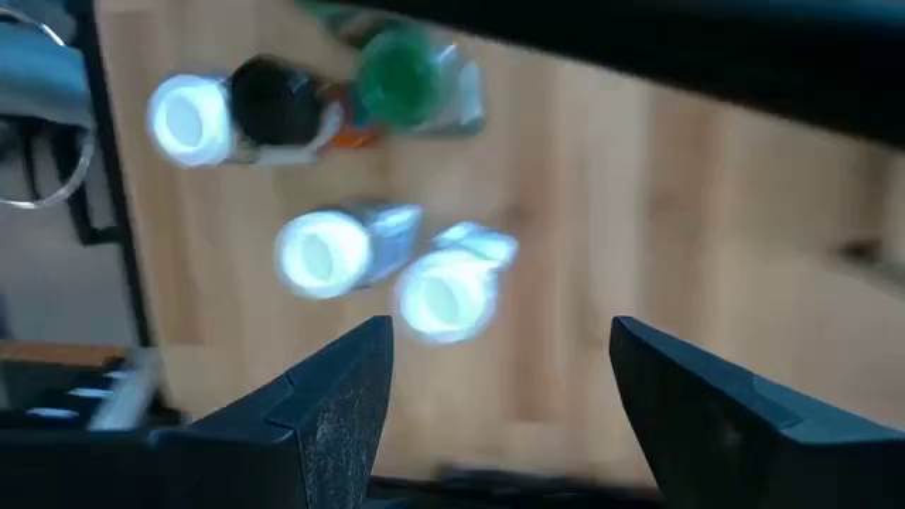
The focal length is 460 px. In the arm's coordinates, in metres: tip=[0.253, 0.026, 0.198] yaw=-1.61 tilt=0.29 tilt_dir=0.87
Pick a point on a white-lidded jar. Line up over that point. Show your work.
White-lidded jar: at (447, 287)
Going straight down, the gripper lands at: (543, 228)
Offset right in the picture ~ -0.039 m
Offset up in the picture ~ -0.017 m
Picture right, in the arm's axes = (cos(yaw), sin(yaw)) = (cos(-1.61), sin(-1.61)) = (-0.039, -0.999)
Picture up, in the arm's axes = (-sin(yaw), cos(yaw)) = (0.999, -0.039)
Move = offset right * picture right + offset up * picture up = -0.039 * (-0.039, -0.999) + (-0.017) * (0.999, -0.039) = (-0.015, 0.040) m
Target = tip + move = (0.253, 0.026) + (-0.015, 0.040) = (0.238, 0.066) m
Distance to move = sqrt((-0.015)**2 + 0.040**2) = 0.043 m
Lined up to begin with (within 0.02 m)? 0.043 >= 0.02, so no
